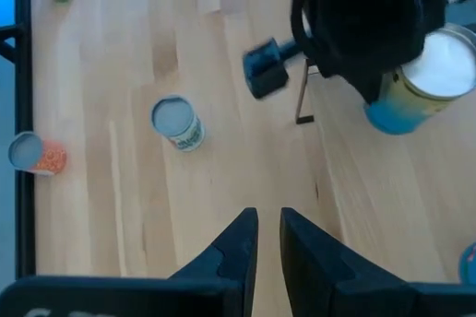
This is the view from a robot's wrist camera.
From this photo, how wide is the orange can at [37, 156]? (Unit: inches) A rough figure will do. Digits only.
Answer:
2
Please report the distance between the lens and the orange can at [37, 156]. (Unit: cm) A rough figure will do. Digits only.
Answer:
48
